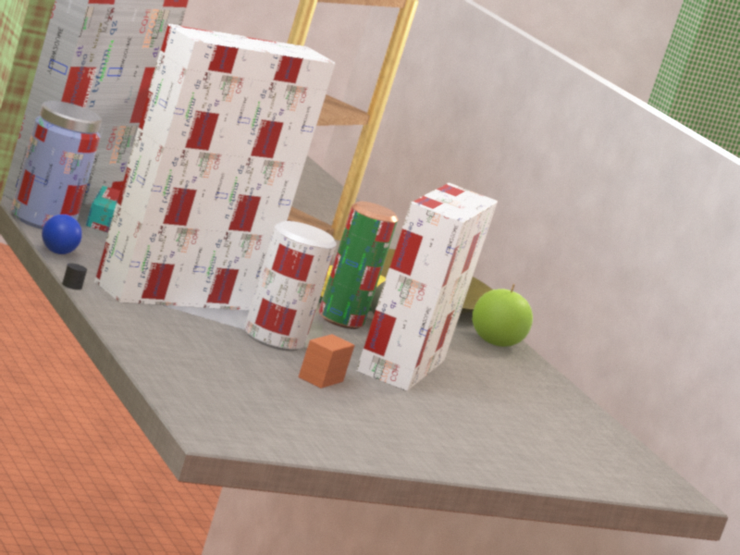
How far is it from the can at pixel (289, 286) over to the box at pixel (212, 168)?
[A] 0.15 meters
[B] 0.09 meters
A
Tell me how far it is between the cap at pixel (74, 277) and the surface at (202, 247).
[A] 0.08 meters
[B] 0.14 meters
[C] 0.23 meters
B
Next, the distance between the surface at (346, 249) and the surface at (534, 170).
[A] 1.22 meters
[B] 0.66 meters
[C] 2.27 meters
B
